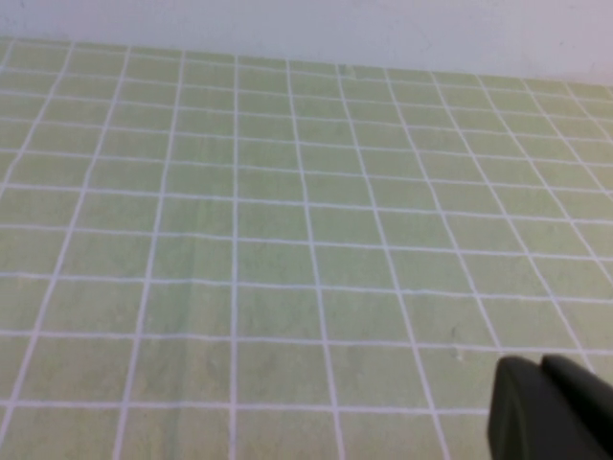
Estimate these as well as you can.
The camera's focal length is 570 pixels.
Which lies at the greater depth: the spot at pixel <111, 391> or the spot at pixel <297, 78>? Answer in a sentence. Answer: Depth comparison of the spot at pixel <111, 391> and the spot at pixel <297, 78>: the farther is the spot at pixel <297, 78>.
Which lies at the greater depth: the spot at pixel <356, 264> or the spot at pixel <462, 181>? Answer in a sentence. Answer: Depth comparison of the spot at pixel <356, 264> and the spot at pixel <462, 181>: the farther is the spot at pixel <462, 181>.
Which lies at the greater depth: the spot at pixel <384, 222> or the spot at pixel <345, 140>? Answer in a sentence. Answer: Depth comparison of the spot at pixel <384, 222> and the spot at pixel <345, 140>: the farther is the spot at pixel <345, 140>.
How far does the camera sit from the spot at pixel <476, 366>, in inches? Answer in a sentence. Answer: From the viewpoint of this photo, the spot at pixel <476, 366> is 12.1 inches away.
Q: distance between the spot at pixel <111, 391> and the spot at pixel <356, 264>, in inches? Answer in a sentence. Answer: From the spot at pixel <111, 391> to the spot at pixel <356, 264> it is 6.3 inches.
